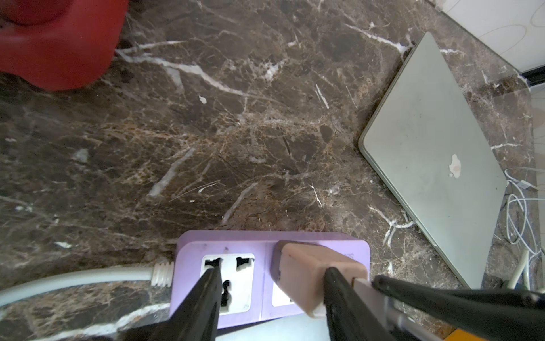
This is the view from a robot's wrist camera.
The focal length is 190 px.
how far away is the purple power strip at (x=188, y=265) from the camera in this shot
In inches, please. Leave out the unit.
4.4

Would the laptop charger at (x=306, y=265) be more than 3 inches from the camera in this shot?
Yep.

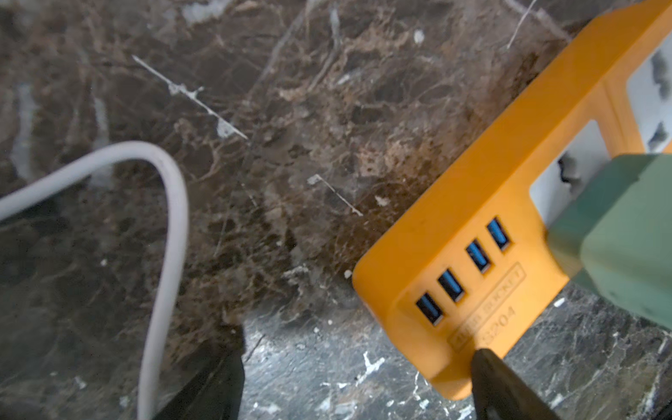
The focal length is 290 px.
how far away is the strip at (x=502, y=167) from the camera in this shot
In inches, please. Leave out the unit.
3.6

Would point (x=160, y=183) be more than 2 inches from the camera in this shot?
Yep.

